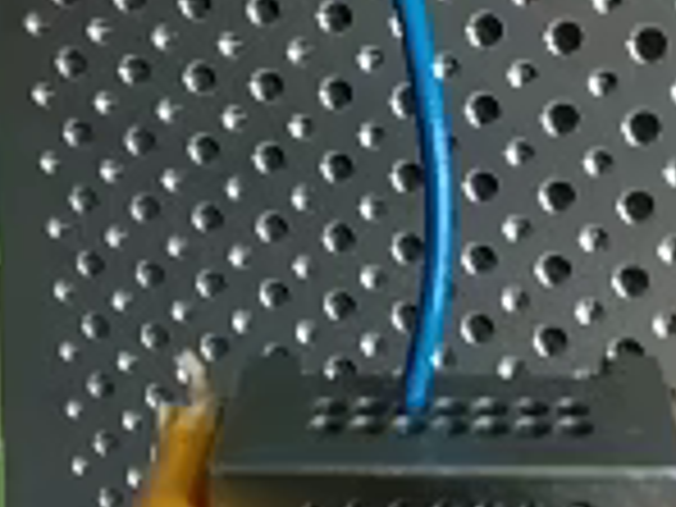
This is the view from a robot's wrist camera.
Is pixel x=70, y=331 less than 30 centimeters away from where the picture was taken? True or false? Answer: false
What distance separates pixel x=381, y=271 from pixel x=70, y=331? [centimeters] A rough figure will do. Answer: 11 centimeters
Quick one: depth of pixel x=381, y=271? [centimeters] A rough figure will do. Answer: 37 centimeters
